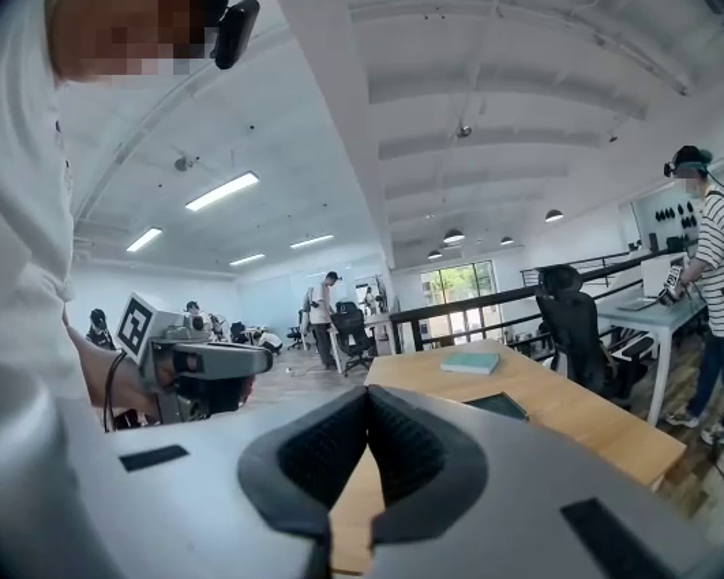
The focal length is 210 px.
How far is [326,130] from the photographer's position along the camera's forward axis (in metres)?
2.532

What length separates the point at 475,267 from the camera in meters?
6.265

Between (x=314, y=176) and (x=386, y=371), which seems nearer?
(x=386, y=371)

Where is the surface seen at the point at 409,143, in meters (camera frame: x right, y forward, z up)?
(0.847, 3.192, 2.639)

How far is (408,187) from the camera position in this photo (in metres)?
4.563

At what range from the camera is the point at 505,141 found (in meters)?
2.940

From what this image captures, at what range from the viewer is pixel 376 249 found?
5.892 meters

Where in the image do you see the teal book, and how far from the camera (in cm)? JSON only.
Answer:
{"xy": [469, 364], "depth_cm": 84.0}

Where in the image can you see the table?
(589,425)

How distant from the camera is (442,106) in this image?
2.299 m

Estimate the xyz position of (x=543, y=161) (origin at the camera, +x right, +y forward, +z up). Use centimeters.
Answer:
(439.5, 347.7, 312.3)

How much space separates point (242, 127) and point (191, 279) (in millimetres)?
4576

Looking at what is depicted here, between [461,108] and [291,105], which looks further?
[461,108]

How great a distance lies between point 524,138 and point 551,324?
428.9 cm

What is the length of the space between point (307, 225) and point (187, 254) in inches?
137.99

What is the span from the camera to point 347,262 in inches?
230.02

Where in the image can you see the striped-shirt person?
(716, 282)

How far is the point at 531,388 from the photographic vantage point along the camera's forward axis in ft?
1.781

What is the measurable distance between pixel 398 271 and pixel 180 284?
6352 mm

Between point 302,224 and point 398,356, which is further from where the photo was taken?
point 302,224

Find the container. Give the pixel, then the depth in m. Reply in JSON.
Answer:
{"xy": [498, 408], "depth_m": 0.433}
